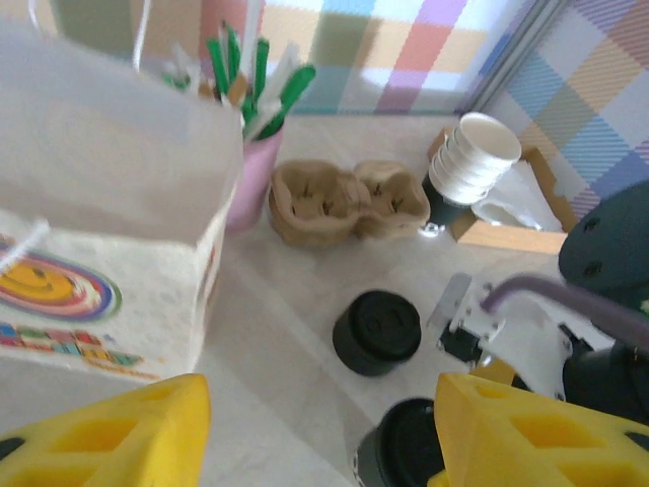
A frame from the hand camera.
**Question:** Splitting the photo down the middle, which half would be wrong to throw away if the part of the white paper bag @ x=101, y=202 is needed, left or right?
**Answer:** left

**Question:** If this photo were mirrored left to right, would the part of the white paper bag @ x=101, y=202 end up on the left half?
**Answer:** no

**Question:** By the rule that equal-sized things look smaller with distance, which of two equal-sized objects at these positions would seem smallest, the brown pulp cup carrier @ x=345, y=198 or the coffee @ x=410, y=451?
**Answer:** the brown pulp cup carrier

